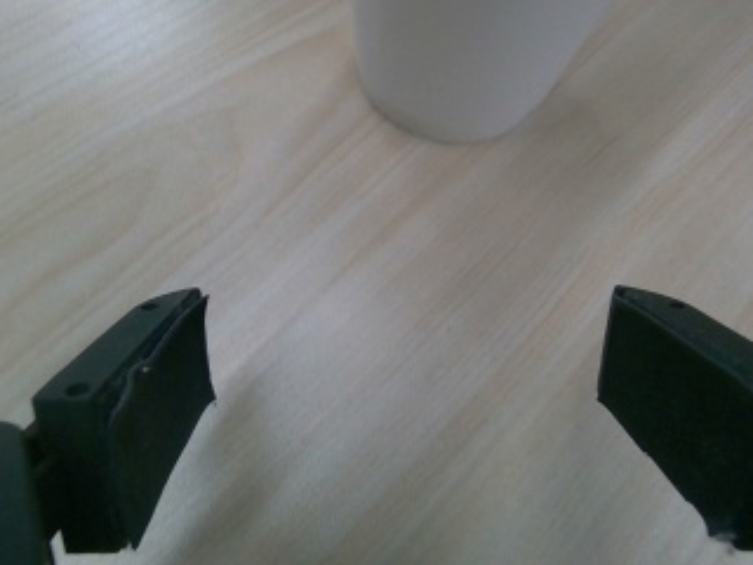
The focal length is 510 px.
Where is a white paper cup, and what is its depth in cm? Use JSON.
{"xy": [464, 60], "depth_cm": 12.5}
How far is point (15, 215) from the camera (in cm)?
14.1
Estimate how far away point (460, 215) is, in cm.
14.8
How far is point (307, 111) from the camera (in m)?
0.160
